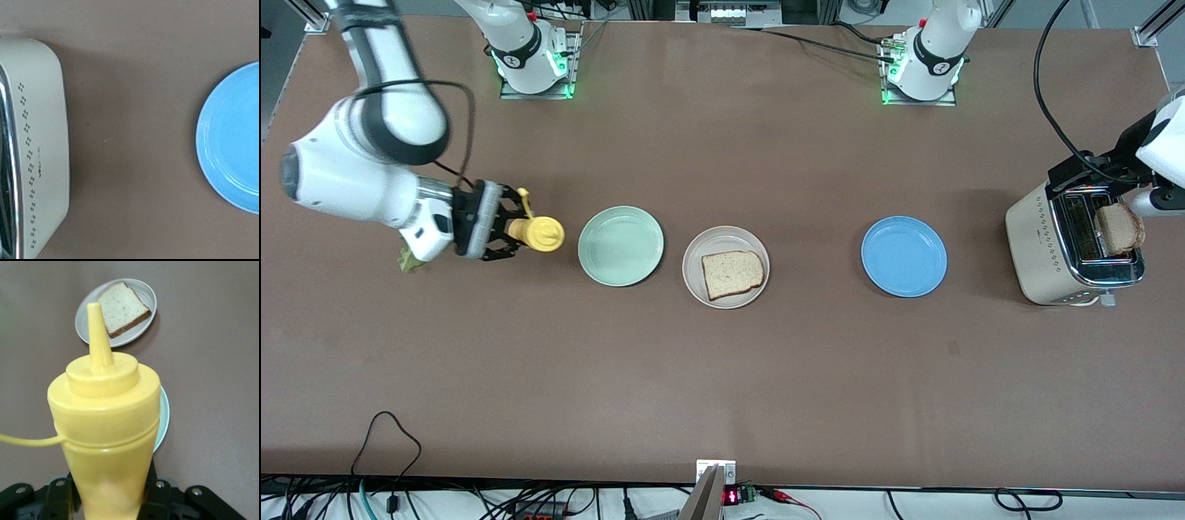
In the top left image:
Give the depth of the toaster near (30, 155) relative to the camera. Tell me briefly.
46.0 centimetres or so.
Depth reading at the surface at (156, 197)? Tell me briefly.
Maybe 60.1 centimetres.
what depth is the surface at (87, 156) at
Tell me briefly.
Close to 60.2 centimetres.
If I'm looking through this camera, how far away is the surface at (137, 195)? Tell me briefly.
Maybe 60.4 centimetres.
